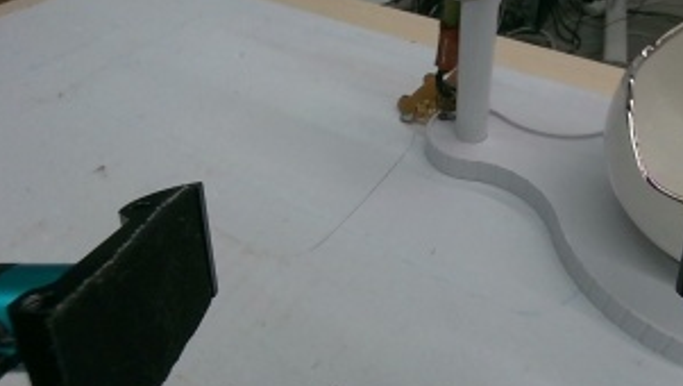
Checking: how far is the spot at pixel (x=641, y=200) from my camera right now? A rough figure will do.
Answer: It's 20 cm away.
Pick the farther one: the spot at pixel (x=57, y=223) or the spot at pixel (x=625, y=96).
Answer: The spot at pixel (x=57, y=223) is deeper.
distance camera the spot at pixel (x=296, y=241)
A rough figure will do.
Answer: Close to 28 cm.
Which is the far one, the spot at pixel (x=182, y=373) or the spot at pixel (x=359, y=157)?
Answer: The spot at pixel (x=359, y=157) is farther.
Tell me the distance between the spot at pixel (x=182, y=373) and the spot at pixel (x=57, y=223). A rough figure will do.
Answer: Roughly 14 cm in a straight line.
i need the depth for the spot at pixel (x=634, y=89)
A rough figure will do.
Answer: 22 cm from the camera.
